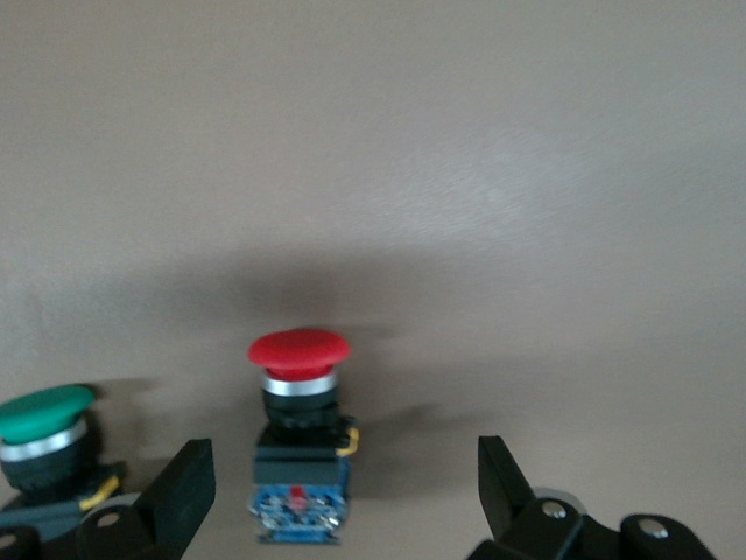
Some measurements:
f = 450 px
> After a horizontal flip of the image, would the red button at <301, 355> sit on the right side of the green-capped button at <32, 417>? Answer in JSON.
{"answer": "no"}
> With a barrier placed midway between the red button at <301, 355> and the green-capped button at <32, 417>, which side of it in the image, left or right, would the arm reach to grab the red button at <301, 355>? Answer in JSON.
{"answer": "right"}
